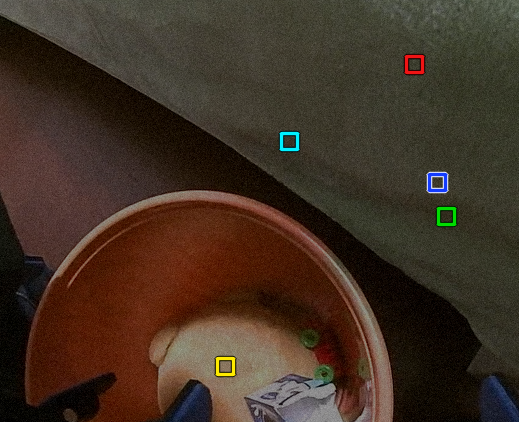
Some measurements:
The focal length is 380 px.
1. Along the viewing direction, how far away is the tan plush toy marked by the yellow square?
30.2 cm
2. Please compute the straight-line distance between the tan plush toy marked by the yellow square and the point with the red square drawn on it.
28.2 cm
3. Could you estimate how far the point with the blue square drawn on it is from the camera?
11.8 cm
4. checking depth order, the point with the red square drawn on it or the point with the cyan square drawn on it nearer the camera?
the point with the red square drawn on it
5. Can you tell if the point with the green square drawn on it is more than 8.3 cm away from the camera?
yes
